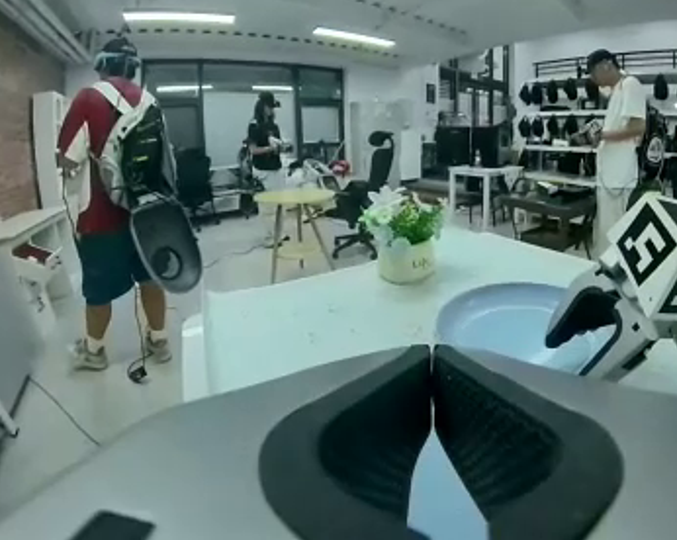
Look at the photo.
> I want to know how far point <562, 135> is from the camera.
~2.47 m
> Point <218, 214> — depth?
~4.71 m
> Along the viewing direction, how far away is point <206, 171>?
~4.28 m
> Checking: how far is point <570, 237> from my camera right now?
~1.74 m
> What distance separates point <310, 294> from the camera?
~0.61 m
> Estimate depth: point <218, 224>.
~4.47 m
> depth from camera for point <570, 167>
~2.77 m
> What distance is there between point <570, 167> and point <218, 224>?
~4.99 m
